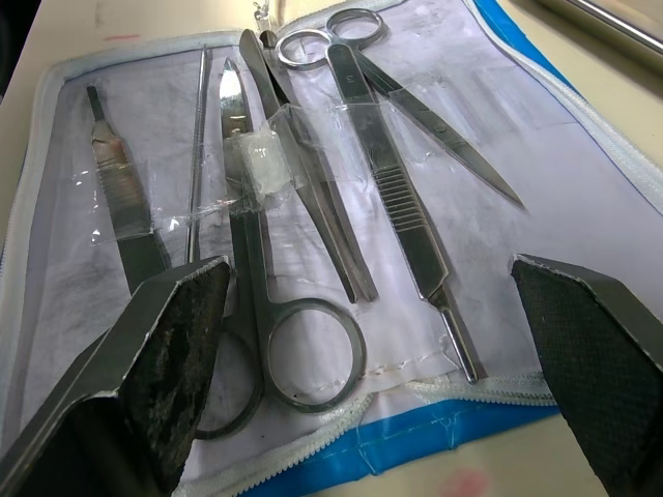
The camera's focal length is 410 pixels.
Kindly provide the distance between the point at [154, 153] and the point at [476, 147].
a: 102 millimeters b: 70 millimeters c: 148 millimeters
a
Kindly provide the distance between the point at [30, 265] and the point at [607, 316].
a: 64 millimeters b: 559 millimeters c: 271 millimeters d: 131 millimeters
d
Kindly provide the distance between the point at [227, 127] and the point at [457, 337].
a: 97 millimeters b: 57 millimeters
a
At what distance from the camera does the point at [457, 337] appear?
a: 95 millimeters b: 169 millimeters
a
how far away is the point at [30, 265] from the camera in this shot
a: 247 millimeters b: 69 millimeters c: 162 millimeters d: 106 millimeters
d
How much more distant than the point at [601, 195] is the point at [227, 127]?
24 millimeters
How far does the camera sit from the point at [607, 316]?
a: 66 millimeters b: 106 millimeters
a
